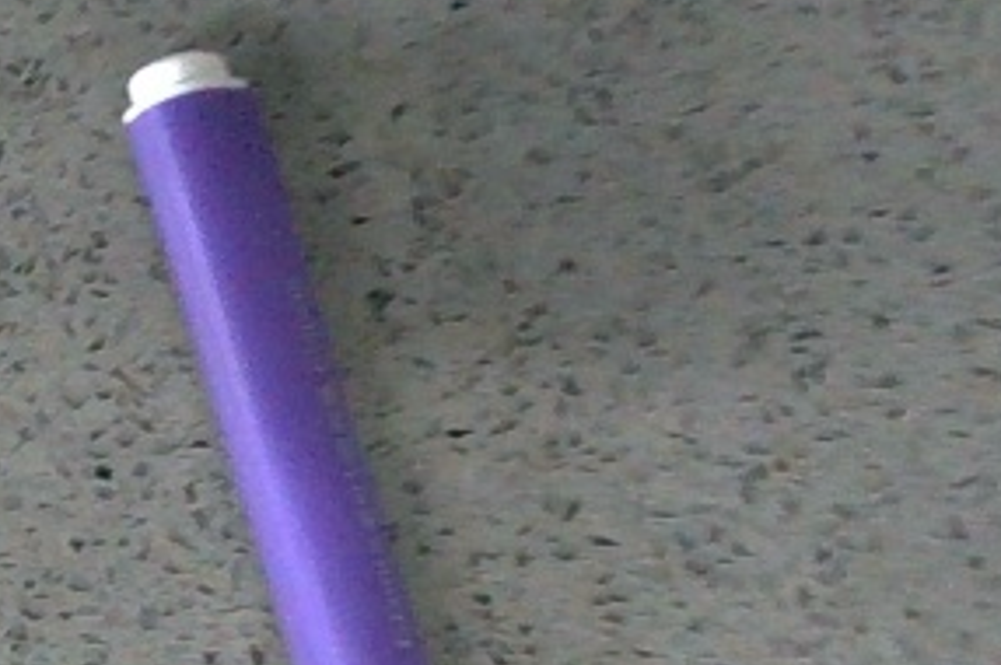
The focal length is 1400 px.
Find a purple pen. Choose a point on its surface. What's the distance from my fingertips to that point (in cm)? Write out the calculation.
Where the fingertips would meet: at (525, 651), depth ≈ 10.2 cm
Purple pen: at (197, 124), depth ≈ 15.7 cm
Ahead = object depth − fingertip depth = 15.7 − 10.2 = 5.5 cm
Right of the fingertips ≈ -3.2 cm
Down from the fingertips ≈ -4.7 cm
Distance = √(ahead² + right² + down²) = √(5.5² + (-3.2)² + (-4.7)²) = 7.9 cm
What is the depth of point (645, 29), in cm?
17.1
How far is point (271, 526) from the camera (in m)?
0.16
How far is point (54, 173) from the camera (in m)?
0.17
